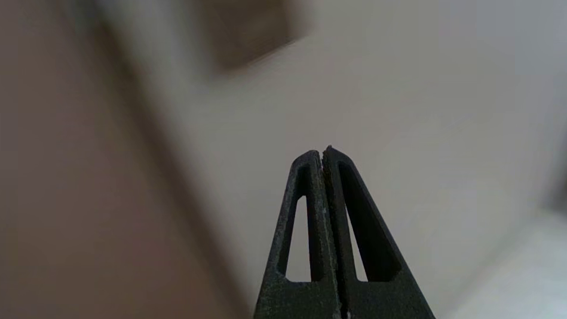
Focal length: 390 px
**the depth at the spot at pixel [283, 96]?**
~42.0 cm.

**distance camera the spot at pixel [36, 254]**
~44.0 cm.

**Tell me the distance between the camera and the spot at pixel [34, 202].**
~42.0 cm.

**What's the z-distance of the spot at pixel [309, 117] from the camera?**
~45.5 cm.

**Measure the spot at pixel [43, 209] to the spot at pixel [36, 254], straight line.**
~5.8 cm.

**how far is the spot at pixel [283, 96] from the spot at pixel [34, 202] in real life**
~29.3 cm.

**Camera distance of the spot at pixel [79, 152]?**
~42.5 cm.

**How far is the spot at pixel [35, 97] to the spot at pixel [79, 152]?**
~7.0 cm.

